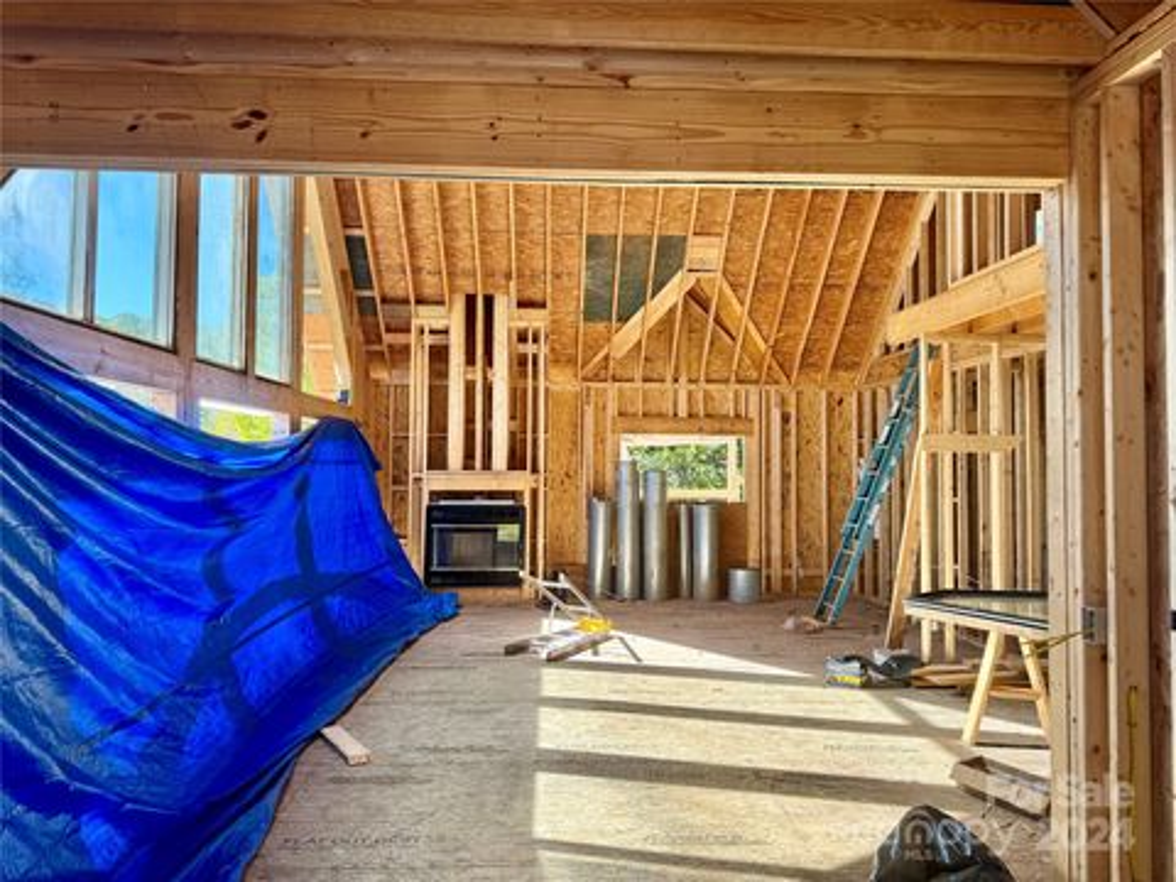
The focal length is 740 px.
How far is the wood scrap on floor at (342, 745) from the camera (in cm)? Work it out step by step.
Opposite edges: (327, 726), (365, 764)
True size ≈ 29.1 cm
Size in pixels = sqrt((365 - 327)^2 + (764 - 726)^2) = 54 px
Depth = focal length * true size / size in pixels = 740 * 29.1 / 54 = 398.8 cm
